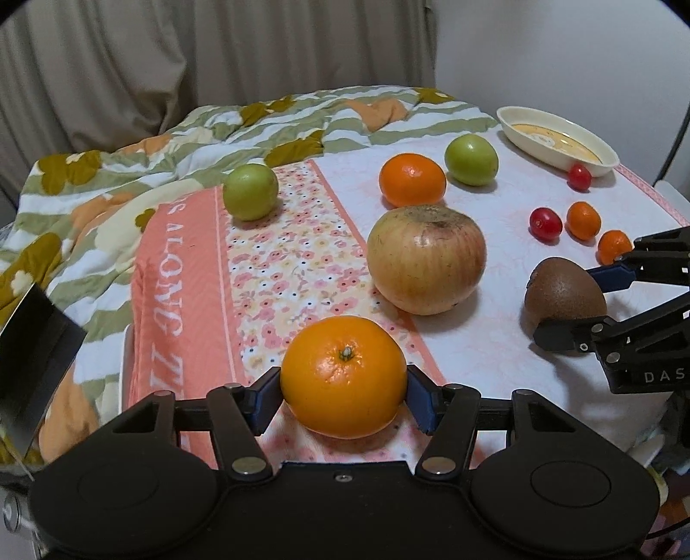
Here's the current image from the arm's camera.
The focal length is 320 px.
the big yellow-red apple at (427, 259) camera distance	16 cm
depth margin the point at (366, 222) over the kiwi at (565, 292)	11 cm
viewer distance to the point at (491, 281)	22 cm
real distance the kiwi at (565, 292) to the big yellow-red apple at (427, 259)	9 cm
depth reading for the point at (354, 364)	12 cm
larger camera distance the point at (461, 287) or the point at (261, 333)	the point at (261, 333)
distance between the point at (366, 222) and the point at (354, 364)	17 cm
